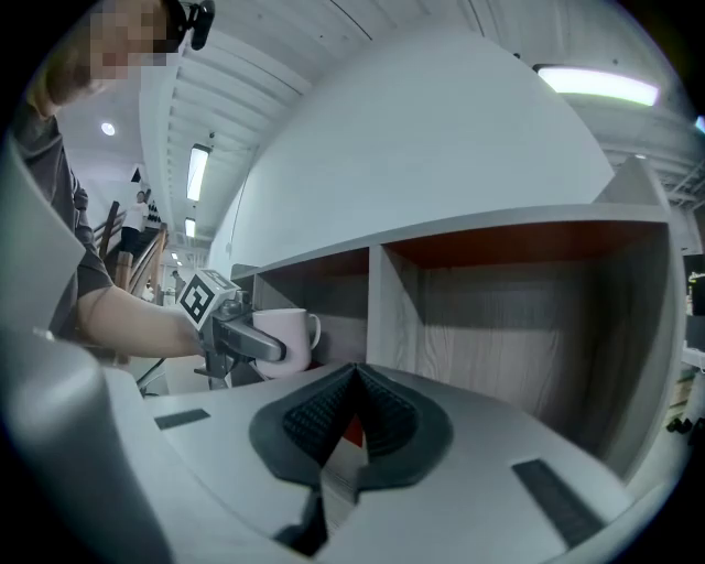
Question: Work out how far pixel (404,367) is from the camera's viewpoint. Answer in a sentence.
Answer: The camera sees pixel (404,367) at a depth of 179 mm.

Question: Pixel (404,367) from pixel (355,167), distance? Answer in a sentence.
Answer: The 3D distance between pixel (404,367) and pixel (355,167) comes to 442 mm.

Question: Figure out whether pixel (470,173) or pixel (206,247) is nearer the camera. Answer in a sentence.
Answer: Of pixel (470,173) and pixel (206,247), the one nearer the lens is pixel (470,173).

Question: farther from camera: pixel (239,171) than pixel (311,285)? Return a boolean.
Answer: True

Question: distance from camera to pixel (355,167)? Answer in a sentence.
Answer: Pixel (355,167) has a depth from the camera of 377 mm.

